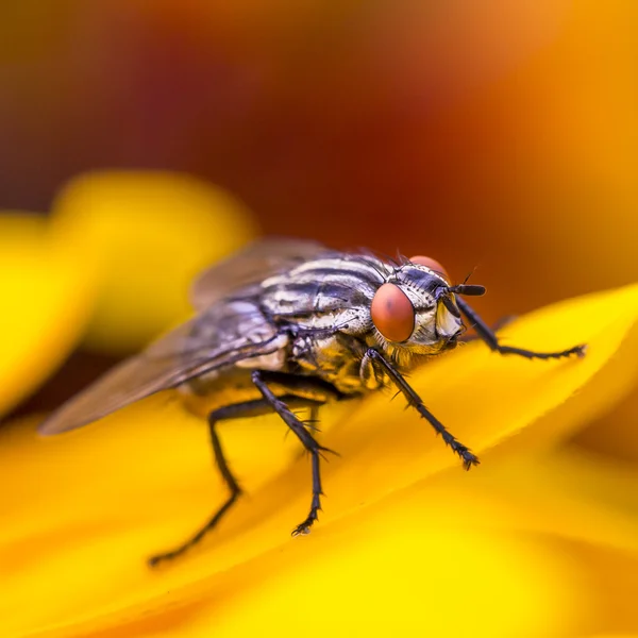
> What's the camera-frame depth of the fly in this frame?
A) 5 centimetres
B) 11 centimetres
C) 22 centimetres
A
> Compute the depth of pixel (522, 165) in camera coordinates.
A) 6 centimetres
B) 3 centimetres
A
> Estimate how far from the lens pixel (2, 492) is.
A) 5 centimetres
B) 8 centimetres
A
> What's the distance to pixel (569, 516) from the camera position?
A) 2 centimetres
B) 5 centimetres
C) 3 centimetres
B
